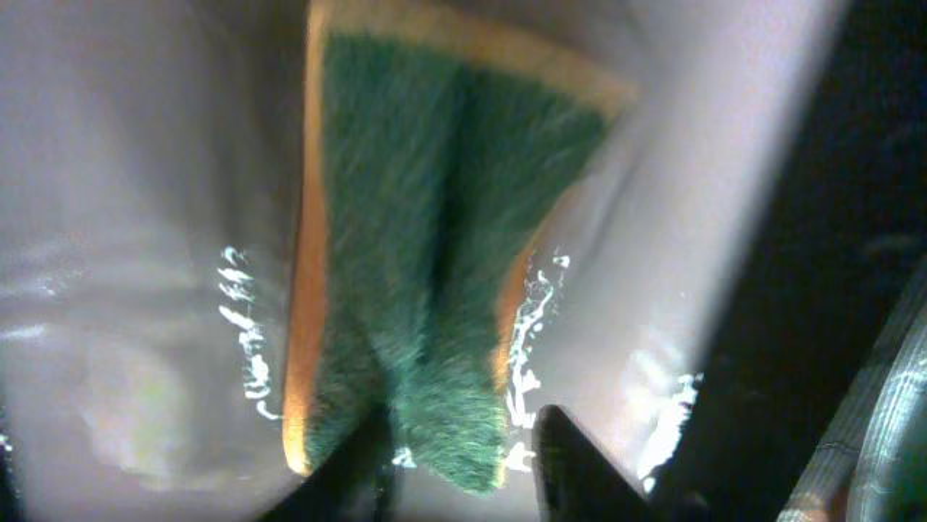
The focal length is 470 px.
Q: how much do we translate the arm in the plane normal to the approach direction to target the sponge near x=461, y=115
Report lengths in centimetres.
A: left by 0.0; up by 5.6
Q: Along the gripper's forward direction, how far do the fingertips have left to the sponge near x=461, y=115? Report lengths in centimetres.
A: 3.1
